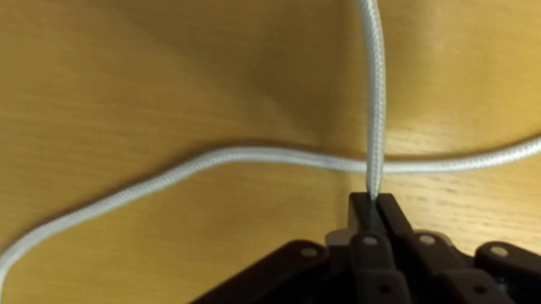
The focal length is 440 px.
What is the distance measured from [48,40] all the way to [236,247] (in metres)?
0.125

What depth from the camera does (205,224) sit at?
21.7 cm

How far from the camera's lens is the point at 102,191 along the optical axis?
8.50 inches

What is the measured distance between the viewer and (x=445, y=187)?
197 millimetres

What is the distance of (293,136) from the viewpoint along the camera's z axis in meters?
0.194

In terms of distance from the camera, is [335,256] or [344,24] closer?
[335,256]

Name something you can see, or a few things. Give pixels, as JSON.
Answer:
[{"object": "rope", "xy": [377, 88]}]

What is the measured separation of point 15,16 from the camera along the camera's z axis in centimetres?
18.3

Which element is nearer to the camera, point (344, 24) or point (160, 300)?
point (344, 24)

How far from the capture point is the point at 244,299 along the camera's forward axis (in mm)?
99

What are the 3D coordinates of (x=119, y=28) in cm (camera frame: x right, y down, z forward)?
(-6.0, -5.0, 18.1)

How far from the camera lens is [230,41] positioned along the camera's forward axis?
0.179 metres

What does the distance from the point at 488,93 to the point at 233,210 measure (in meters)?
0.126

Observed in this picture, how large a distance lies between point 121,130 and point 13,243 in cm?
9.5

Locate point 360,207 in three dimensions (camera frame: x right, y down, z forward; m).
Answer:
(0.032, 0.020, 0.152)

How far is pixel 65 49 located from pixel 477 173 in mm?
187

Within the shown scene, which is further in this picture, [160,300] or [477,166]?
[160,300]

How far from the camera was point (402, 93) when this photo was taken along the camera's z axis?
0.180 metres
